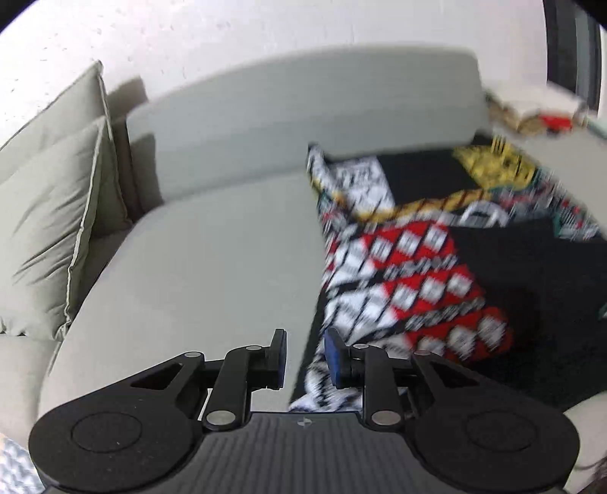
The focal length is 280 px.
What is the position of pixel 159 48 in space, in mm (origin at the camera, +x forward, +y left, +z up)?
(511, 398, 591)

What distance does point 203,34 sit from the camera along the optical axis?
0.501 meters

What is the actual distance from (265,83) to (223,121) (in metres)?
0.127

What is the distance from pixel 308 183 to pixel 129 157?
49.3 centimetres

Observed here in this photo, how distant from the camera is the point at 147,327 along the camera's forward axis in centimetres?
32.4

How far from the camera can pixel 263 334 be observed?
11.21 inches

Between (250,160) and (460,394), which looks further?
(250,160)

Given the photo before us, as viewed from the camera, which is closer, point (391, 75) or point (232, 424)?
point (232, 424)

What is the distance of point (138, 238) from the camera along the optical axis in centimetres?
51.5

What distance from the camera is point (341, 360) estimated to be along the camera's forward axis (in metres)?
0.100

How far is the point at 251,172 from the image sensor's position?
0.588 metres

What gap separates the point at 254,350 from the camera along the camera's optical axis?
10.0cm

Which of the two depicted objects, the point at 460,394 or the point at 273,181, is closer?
the point at 460,394

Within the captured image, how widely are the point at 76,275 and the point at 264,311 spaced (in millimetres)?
428

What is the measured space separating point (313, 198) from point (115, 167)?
0.526 metres

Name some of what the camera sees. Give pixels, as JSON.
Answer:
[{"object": "patterned sweater", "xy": [417, 266]}]

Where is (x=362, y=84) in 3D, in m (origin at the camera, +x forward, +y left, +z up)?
(0.497, -0.116, 0.383)

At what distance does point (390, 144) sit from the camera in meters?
0.540
